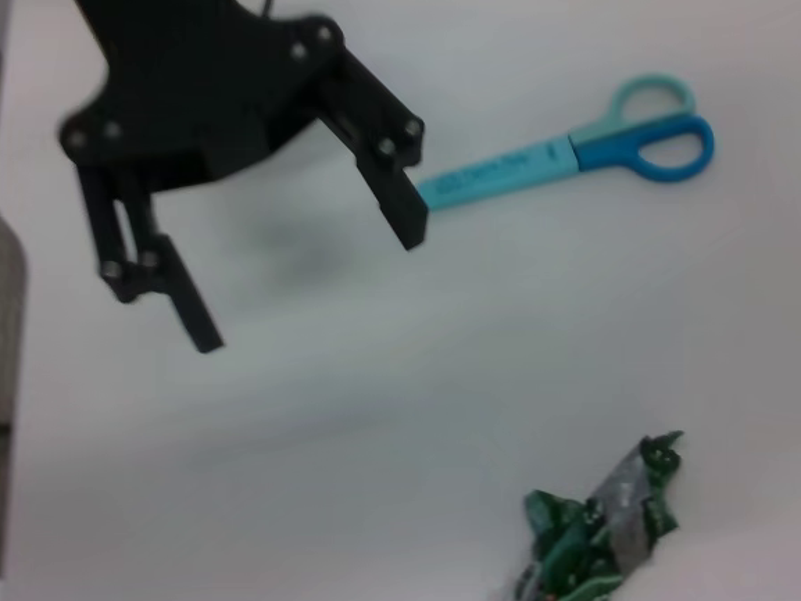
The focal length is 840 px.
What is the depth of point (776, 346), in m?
0.298
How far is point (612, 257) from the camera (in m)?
0.327
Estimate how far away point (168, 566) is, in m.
0.301
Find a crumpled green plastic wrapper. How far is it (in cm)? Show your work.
Location: (593, 542)
Endpoints: (525, 502), (653, 548)
Span in the image = √((653 − 525)² + (548 − 502)²) = 136 px
Actual span ≈ 4.2 cm
Depth = focal length × actual span / span in the image = 840 × 4.2 / 136 = 25.9 cm
